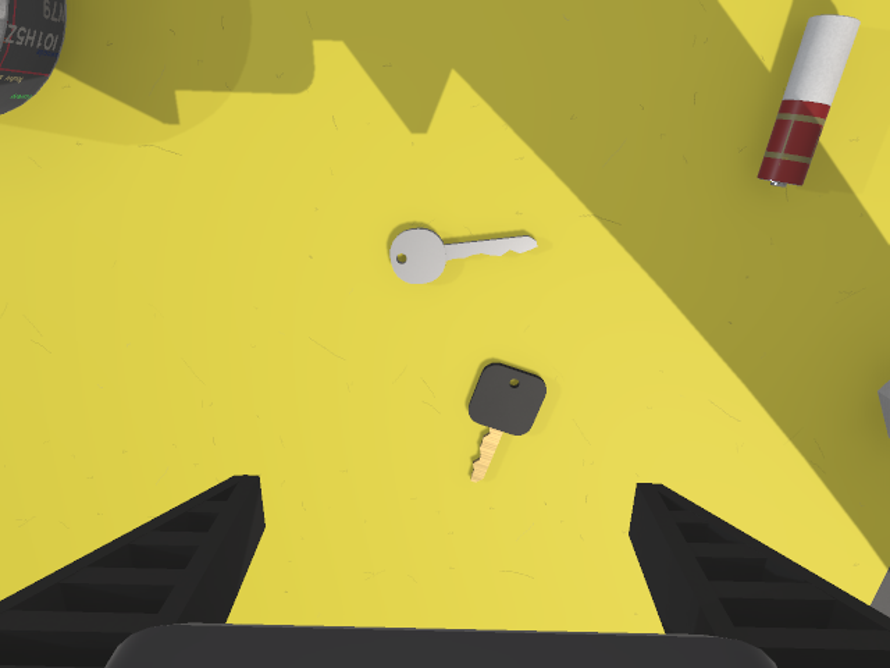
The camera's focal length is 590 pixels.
Say the depth of the key located at (504, 408). Use mm. Spell it out.

two hundred thirty-seven millimetres

As the gripper's camera sees it, which way, up or down, to aim at the battery?

up

Is the gripper's aim off the key located at (435, 252) by no more than 10 millimetres?

no

